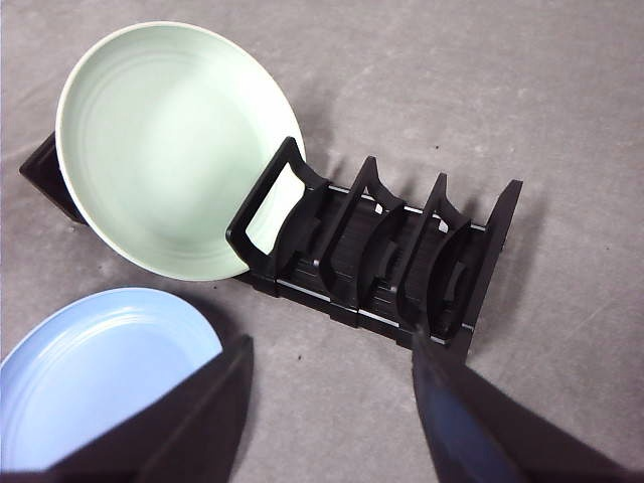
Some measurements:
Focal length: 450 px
the point at (443, 355) depth estimate (cm): 10
the point at (523, 212) depth estimate (cm): 39
the point at (309, 130) depth estimate (cm): 48
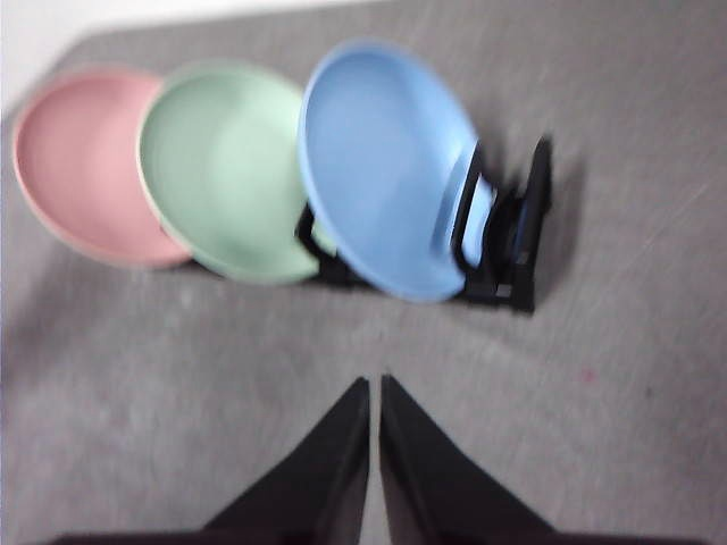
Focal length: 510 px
the point at (145, 474) depth estimate (cm): 41
the point at (303, 416) depth estimate (cm): 40
the point at (615, 232) depth estimate (cm): 42
